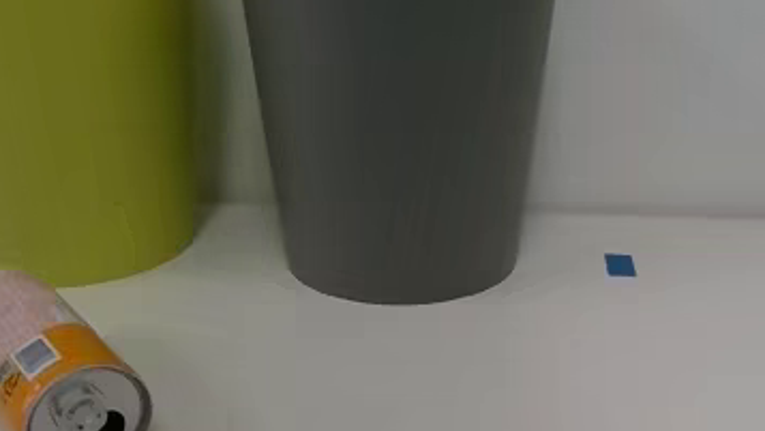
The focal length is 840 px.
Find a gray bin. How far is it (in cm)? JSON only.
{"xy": [401, 99], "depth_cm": 45.3}
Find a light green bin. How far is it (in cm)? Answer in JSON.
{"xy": [73, 91], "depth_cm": 47.4}
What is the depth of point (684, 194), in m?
0.67
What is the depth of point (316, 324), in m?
0.48
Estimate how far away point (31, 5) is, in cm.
44.2
